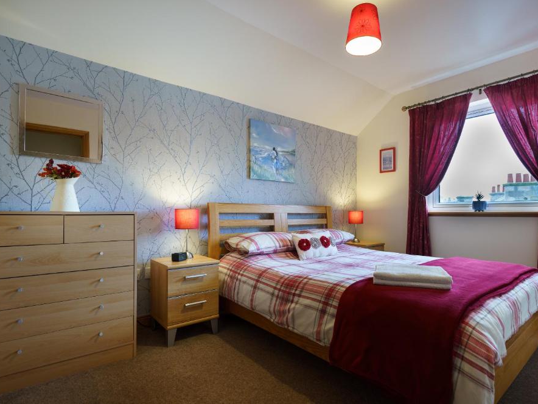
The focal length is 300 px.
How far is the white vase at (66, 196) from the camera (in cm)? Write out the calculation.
Edge pixels: (64, 178), (64, 211)
Physical span ≈ 22.9 cm
Apparent span = 211 - 178 = 33 px
Depth = focal length * physical span / apparent span = 300 * 22.9 / 33 = 208.2 cm
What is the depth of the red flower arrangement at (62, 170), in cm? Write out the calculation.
Edge pixels: (42, 167), (81, 173)
Physical span ≈ 27.1 cm
Apparent span = sqrt((81 - 42)^2 + (173 - 167)^2) = 39 px
Depth = focal length * physical span / apparent span = 300 * 27.1 / 39 = 208.5 cm
